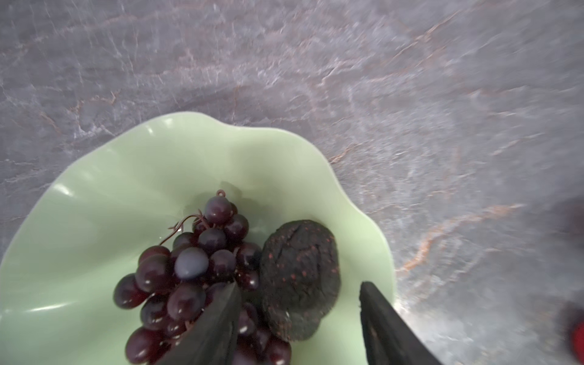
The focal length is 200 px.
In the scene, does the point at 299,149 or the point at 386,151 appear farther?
the point at 386,151

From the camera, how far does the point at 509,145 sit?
0.19 m

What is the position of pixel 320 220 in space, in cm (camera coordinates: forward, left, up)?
(13.2, -1.7, -2.5)

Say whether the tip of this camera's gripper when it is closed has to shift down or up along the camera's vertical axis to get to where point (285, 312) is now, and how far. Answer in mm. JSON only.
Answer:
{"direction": "down", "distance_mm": 20}

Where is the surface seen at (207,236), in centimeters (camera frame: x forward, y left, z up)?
(13.8, 5.9, -3.6)

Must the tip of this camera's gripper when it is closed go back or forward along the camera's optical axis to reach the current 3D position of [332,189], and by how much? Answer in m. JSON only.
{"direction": "forward", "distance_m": 0.023}

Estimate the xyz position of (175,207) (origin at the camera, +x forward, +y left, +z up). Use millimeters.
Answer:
(162, 94, -21)

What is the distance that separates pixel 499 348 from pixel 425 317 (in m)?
0.07

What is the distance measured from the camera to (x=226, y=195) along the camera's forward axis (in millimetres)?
163

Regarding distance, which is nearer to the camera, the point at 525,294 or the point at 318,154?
the point at 318,154

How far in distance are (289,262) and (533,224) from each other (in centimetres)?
23.3

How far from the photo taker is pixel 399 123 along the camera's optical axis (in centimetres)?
18.8

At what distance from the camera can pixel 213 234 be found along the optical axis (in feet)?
0.46

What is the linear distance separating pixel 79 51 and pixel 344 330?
30.8 centimetres

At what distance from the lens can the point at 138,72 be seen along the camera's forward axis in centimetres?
18.5

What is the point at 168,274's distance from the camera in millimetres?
117

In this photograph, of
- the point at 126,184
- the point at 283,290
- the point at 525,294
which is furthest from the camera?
the point at 525,294

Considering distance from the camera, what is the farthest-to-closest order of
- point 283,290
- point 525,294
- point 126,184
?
point 525,294, point 126,184, point 283,290

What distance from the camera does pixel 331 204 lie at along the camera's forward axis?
12.1 cm

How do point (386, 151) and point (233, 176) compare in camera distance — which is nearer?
point (233, 176)

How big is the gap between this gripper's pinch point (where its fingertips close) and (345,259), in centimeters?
5.4

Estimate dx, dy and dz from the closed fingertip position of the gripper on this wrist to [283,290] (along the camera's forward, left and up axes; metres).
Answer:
(0.016, 0.005, -0.005)

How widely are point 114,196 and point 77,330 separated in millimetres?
85

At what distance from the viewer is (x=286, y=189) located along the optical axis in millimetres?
140

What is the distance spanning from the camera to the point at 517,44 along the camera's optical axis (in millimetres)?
194

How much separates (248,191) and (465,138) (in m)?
0.20

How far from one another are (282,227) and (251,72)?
5.39 inches
